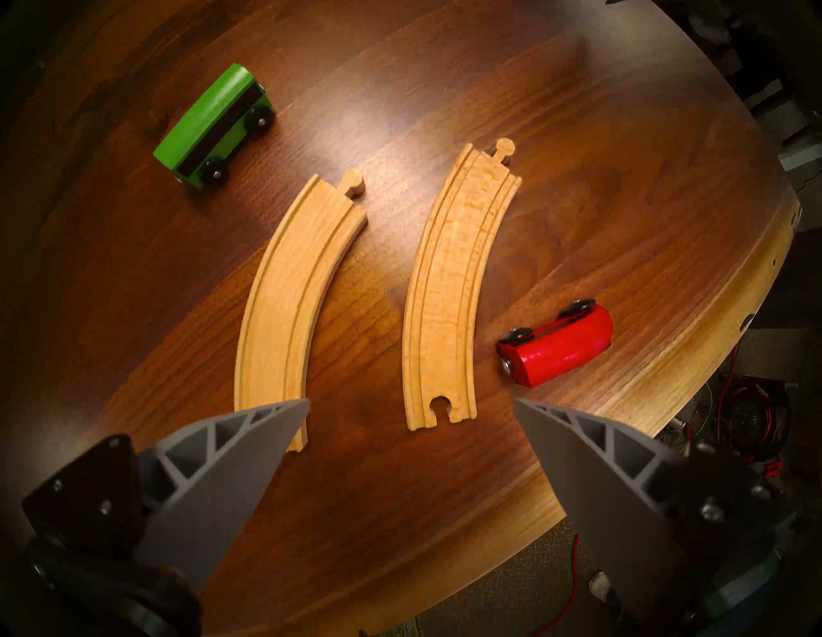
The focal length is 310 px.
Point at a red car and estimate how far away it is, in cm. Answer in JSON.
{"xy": [556, 351], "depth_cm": 15.0}
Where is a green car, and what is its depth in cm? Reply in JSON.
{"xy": [213, 126], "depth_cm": 15.3}
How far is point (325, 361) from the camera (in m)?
0.185
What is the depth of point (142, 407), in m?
0.181
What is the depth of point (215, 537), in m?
0.065
